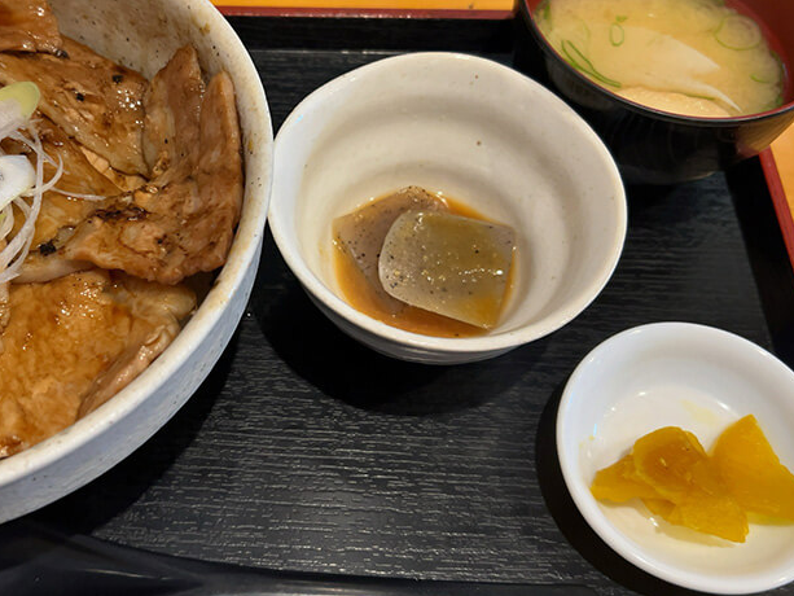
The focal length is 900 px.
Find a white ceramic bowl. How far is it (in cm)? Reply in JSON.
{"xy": [463, 163], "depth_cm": 31.9}
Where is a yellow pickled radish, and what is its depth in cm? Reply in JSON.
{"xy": [763, 477], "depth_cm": 25.5}
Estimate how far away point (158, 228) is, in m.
0.245
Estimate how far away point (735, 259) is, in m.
0.315
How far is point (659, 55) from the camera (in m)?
0.347
